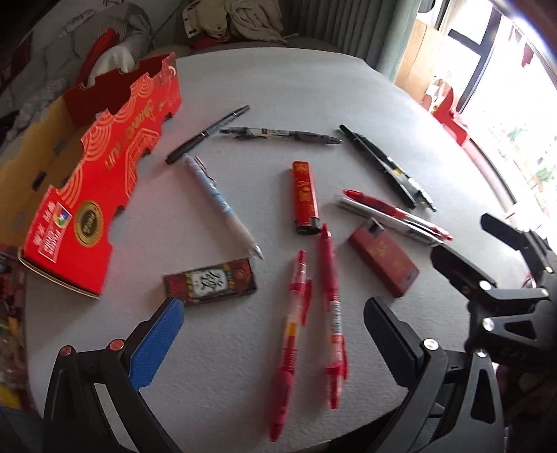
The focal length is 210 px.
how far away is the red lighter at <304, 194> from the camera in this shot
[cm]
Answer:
about 18.1 centimetres
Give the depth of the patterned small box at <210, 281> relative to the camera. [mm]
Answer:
about 140 millimetres
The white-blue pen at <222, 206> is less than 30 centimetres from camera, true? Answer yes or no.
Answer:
yes
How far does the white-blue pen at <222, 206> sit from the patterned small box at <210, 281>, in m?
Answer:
about 0.064 metres
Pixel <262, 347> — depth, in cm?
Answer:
about 13.0 centimetres
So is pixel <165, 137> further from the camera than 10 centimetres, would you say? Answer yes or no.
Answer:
yes
